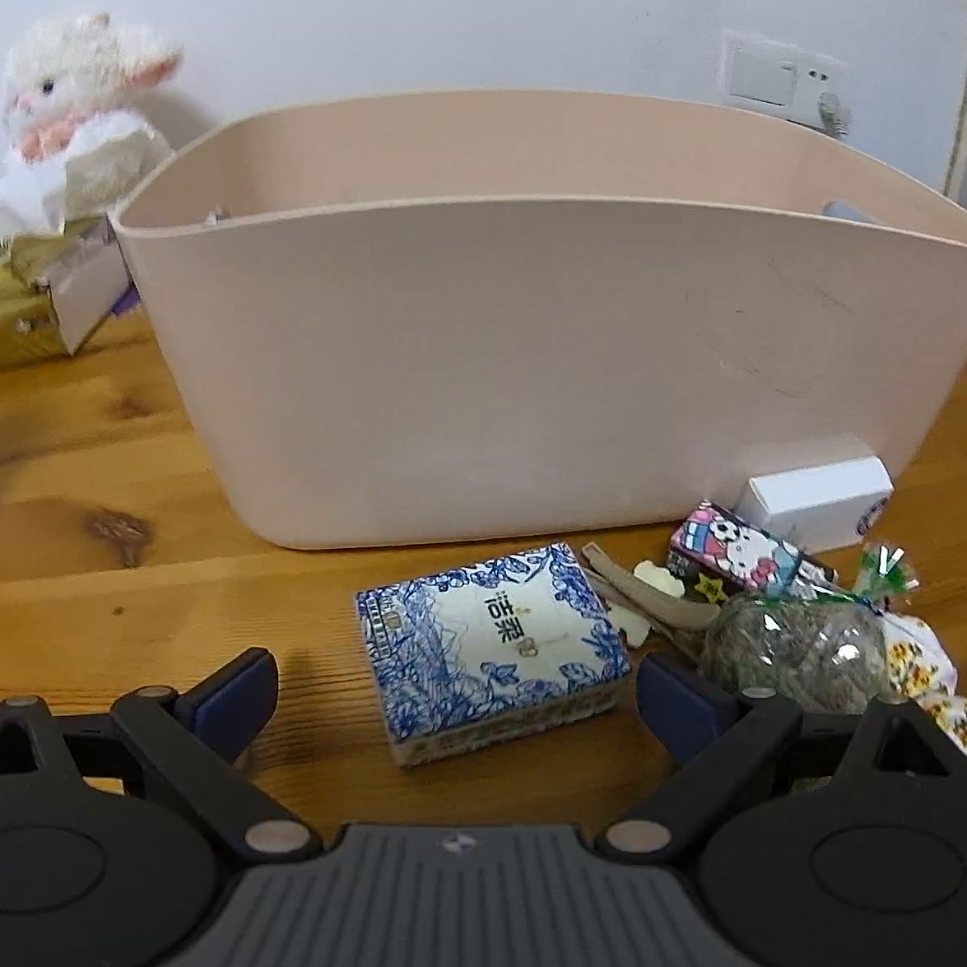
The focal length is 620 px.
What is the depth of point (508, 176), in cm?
28.3
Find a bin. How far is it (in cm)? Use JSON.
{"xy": [541, 345], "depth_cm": 13.7}
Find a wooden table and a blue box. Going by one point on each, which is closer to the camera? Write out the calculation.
Wooden table: at (48, 501), depth ~ 22.6 cm
Blue box: at (492, 649), depth ~ 15.0 cm
Depths: 15.0 < 22.6
Closer to the camera: blue box
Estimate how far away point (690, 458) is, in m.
0.173
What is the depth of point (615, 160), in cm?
28.0
